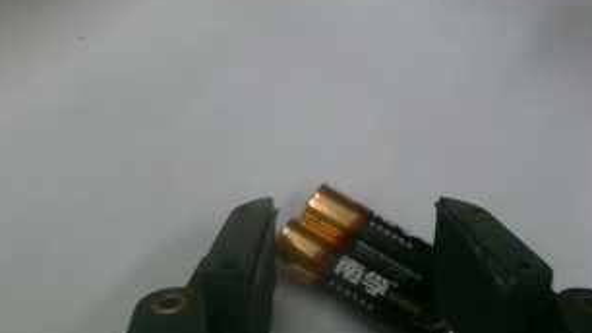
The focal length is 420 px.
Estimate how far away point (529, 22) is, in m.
0.20
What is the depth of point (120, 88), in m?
0.14
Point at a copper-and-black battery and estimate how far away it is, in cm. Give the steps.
Location: (351, 256)
Edge pixels: (350, 305), (397, 227)
Span in the image = √((397 − 350)² + (305 − 227)²) = 91 px
Actual span ≈ 2.5 cm
Depth = focal length × actual span / span in the image = 420 × 2.5 / 91 = 11.5 cm
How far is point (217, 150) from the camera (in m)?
0.13
